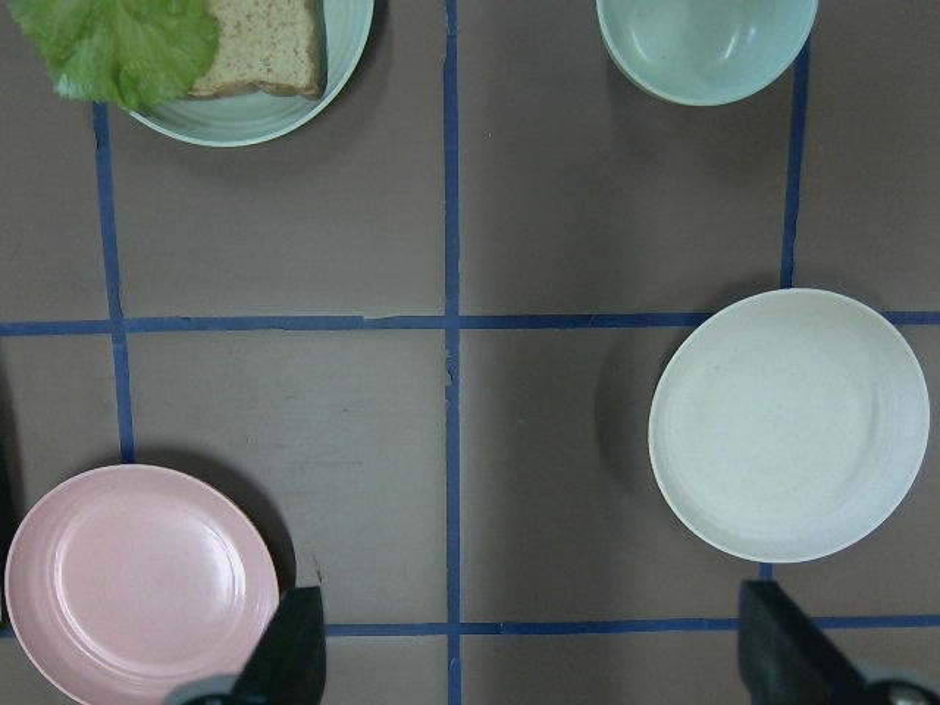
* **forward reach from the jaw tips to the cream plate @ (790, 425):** 13.6 in.
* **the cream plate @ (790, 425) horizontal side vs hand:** Right.
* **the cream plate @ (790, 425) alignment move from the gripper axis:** 8.7 in to the right, 1.3 in down.
